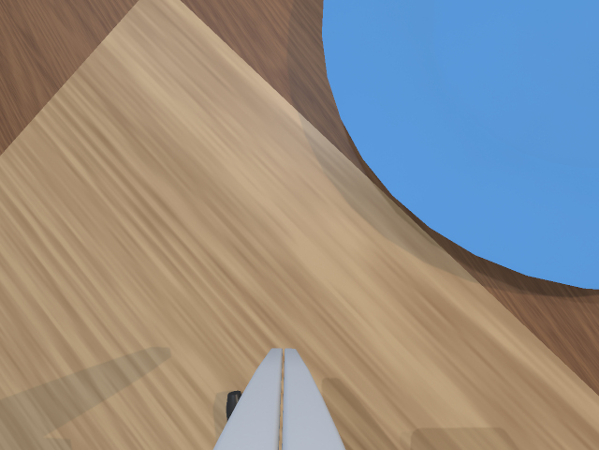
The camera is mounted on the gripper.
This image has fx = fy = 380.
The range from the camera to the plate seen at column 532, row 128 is 7.0 inches.
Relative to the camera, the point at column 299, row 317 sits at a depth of 7.7 inches.
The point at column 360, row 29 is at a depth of 7.4 inches.
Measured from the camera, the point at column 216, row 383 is 7.9 inches away.
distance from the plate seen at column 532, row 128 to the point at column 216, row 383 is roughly 7.9 inches
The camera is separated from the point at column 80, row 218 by 8.8 inches.
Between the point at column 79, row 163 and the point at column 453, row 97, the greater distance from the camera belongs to the point at column 79, row 163.
